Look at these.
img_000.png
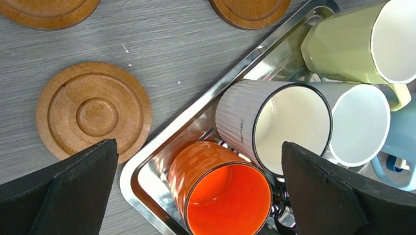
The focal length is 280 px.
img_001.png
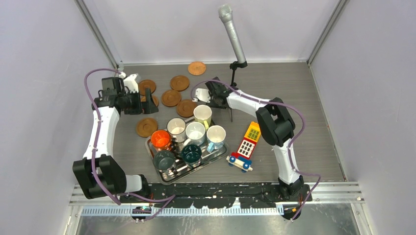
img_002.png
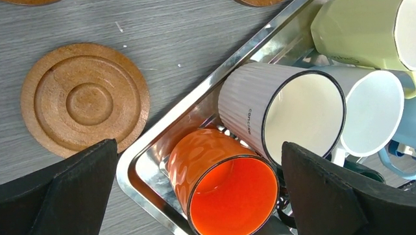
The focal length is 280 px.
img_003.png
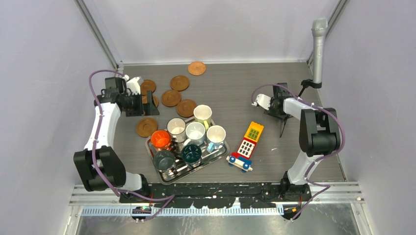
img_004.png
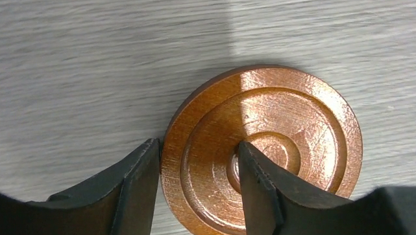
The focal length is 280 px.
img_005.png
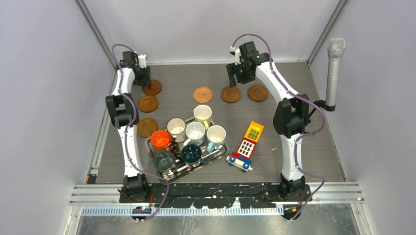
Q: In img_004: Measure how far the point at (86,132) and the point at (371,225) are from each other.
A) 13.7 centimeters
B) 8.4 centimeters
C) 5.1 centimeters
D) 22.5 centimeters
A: A)
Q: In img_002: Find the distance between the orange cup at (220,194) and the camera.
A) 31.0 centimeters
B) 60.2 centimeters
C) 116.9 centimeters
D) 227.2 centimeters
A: A)
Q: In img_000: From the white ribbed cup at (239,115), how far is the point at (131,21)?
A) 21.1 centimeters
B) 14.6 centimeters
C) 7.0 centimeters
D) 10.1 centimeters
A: B)
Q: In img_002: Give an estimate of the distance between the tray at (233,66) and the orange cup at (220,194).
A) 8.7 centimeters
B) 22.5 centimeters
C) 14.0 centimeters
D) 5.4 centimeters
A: C)
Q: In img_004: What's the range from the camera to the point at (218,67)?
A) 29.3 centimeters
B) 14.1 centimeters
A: B)
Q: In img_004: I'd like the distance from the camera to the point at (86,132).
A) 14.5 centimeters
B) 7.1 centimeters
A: A)
